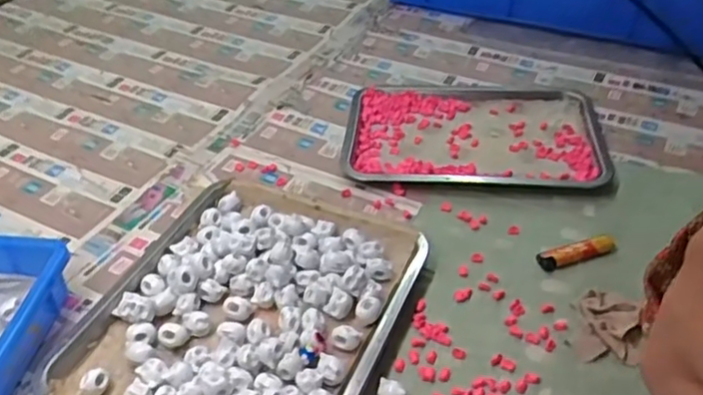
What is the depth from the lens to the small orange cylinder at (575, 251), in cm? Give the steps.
Edges: (538, 263), (614, 240)
True size across the line of sight ≈ 8.0 cm
Size in pixels = √((614 − 538)² + (263 − 240)²) = 79 px
Focal length ≈ 650 px
Depth = focal length × true size / size in pixels = 650 × 8.0 / 79 = 65.8 cm
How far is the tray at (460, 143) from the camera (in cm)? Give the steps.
Edges: (345, 133), (605, 140)
True size across the line of sight ≈ 31.9 cm
Size in pixels = √((605 − 345)² + (140 − 133)²) = 260 px
Depth = focal length × true size / size in pixels = 650 × 31.9 / 260 = 79.8 cm
